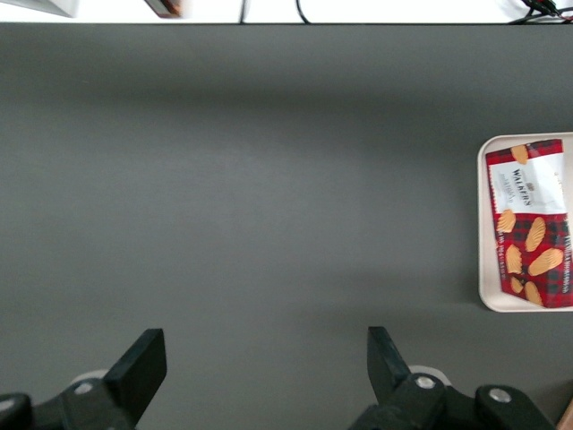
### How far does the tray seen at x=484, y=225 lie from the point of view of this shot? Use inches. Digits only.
20.8

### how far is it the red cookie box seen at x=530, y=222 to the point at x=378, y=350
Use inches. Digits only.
17.4

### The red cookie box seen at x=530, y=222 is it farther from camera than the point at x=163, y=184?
No

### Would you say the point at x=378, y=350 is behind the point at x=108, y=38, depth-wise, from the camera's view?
No

